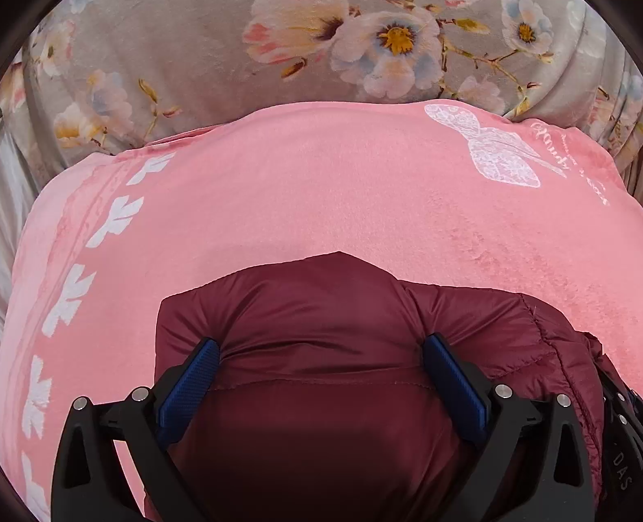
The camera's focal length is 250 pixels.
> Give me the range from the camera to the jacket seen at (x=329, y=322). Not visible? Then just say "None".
102 mm
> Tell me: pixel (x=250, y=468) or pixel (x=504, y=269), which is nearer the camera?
Pixel (x=250, y=468)
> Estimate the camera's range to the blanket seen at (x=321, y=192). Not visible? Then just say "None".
251 mm
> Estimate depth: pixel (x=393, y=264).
178 mm
